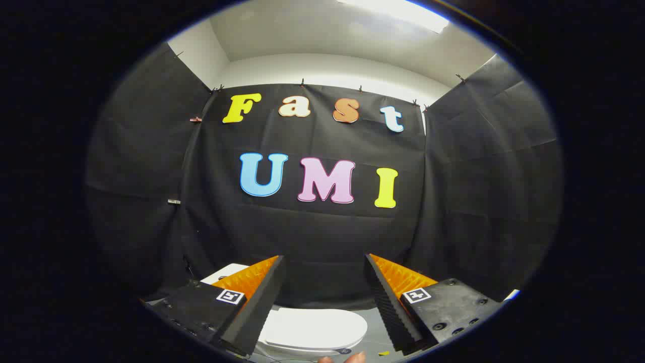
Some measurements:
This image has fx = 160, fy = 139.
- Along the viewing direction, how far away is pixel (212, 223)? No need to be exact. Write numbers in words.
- thirty-six inches
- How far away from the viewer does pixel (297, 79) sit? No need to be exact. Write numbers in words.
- forty-seven inches
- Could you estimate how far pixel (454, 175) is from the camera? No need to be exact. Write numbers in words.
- thirty-five inches
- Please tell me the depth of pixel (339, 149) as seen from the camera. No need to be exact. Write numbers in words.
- forty-three inches
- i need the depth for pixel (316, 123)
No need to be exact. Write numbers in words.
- forty-four inches
